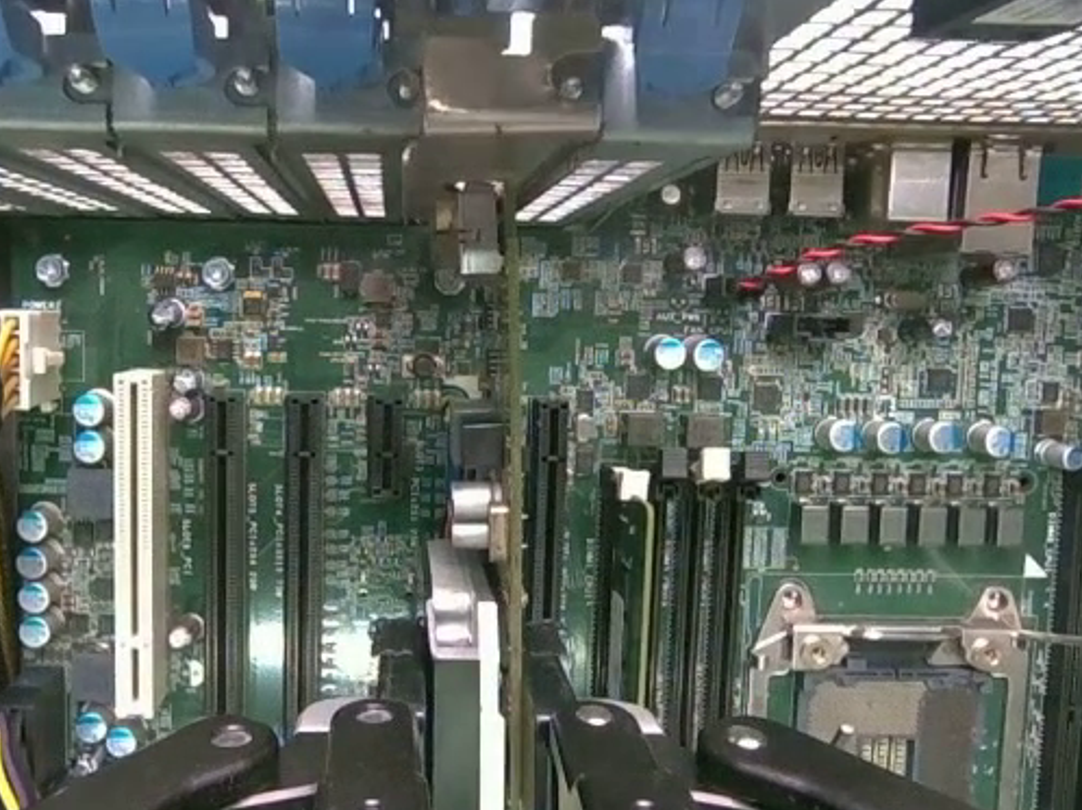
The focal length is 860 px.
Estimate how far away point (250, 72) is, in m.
0.106
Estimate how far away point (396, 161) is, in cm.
13.0
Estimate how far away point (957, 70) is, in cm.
14.4
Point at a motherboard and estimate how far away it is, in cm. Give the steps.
Location: (794, 485)
Edge pixels: (21, 461), (1058, 516)
Apparent size = √((1058 - 21)² + (516 - 461)²) = 1038 px
Real size ≈ 27.3 cm
Depth = focal length · real size / apparent size = 860 · 27.3 / 1038 = 22.6 cm
